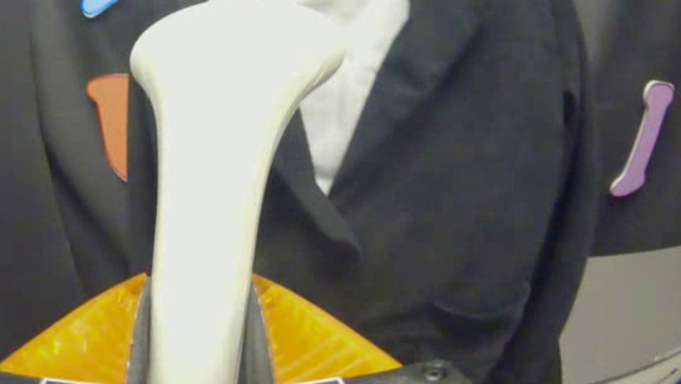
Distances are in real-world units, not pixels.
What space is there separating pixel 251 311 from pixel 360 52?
247 millimetres

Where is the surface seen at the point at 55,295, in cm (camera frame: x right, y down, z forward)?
(-69.8, 35.6, 83.9)

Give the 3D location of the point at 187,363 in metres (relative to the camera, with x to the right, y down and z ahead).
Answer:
(-0.039, 0.060, 0.104)

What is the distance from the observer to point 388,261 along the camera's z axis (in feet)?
1.086

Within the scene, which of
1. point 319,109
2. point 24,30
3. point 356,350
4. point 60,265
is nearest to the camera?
point 356,350

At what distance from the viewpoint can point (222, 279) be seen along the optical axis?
0.116m

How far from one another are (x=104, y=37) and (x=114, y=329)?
33.92 inches

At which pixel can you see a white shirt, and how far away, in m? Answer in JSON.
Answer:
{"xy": [350, 74], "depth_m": 0.304}

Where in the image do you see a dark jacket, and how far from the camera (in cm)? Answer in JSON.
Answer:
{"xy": [457, 162], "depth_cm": 30.8}

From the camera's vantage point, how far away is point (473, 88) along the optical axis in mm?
294

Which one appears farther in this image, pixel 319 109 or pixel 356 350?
pixel 319 109

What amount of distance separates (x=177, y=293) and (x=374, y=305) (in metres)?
0.246

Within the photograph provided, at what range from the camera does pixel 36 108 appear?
71.7cm

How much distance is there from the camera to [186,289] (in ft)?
0.366

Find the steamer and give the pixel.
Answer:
[213, 162]

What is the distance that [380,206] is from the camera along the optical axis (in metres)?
0.325

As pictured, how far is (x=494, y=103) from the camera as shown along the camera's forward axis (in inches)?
11.64

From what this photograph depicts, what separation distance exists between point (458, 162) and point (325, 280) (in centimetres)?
14.9

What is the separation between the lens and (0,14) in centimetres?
55.7

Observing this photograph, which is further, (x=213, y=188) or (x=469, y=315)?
(x=469, y=315)
